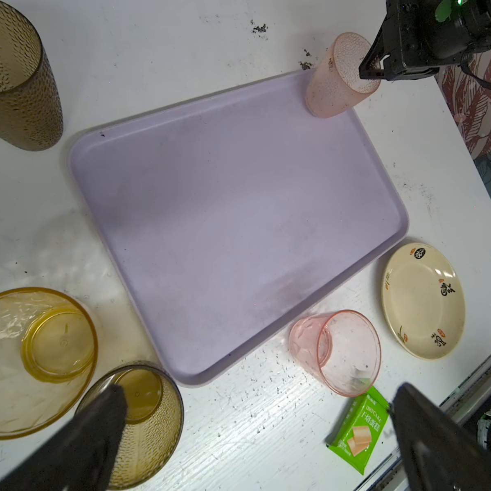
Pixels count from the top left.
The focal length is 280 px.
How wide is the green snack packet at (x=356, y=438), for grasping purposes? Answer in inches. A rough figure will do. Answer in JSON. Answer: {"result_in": 2}
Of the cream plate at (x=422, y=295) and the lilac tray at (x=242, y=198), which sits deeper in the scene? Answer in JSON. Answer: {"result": "cream plate"}
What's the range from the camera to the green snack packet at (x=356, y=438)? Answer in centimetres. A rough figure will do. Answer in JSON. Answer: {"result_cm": 31}
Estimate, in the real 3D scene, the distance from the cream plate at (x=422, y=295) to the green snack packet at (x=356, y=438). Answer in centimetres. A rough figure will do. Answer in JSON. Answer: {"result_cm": 21}
